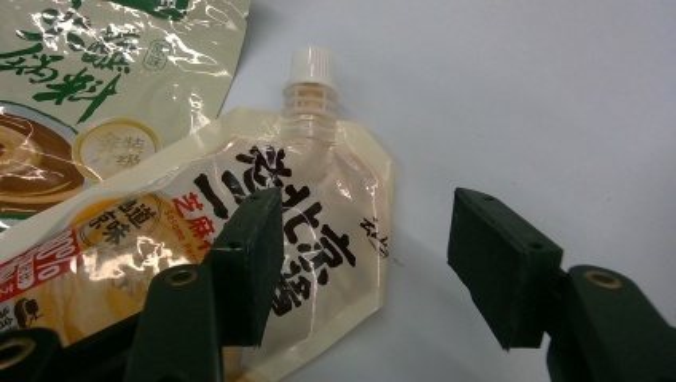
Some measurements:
**Question:** From this vantage point, how far off is pixel (x=290, y=21)? Use inches. Answer in JSON.
**Answer:** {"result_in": 7.0}

**Question:** Compute the norm of the vector from pixel (x=227, y=182) to the spouted pouch seen at (x=330, y=198). Use inches. Answer in JSON.
**Answer:** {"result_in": 1.6}

**Question:** Which one is closer up, pixel (x=480, y=72) or pixel (x=353, y=196)? Answer in JSON.
**Answer:** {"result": "pixel (x=353, y=196)"}

**Question:** From where this photo was taken, how far away is pixel (x=598, y=53)? Use inches. Answer in JSON.
**Answer:** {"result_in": 6.8}

**Question:** For pixel (x=605, y=35) and the spouted pouch seen at (x=330, y=198), which is farther from the camera? Answer in JSON.
**Answer:** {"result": "pixel (x=605, y=35)"}

**Question:** Taking depth into account, what's the distance between pixel (x=421, y=142) and pixel (x=598, y=53)? Use inches. Answer in JSON.
**Answer:** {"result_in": 4.3}

**Question:** Where along the depth axis is pixel (x=421, y=142), counting from the camera? Use inches. Answer in JSON.
**Answer:** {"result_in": 5.9}

